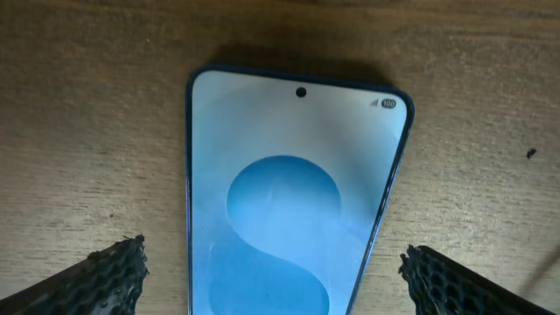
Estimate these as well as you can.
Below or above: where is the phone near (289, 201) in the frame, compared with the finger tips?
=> Above.
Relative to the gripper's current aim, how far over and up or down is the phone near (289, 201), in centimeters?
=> 0.4 cm to the right; 1.1 cm up.
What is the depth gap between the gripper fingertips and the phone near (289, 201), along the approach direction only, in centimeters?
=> Roughly 1.7 cm.
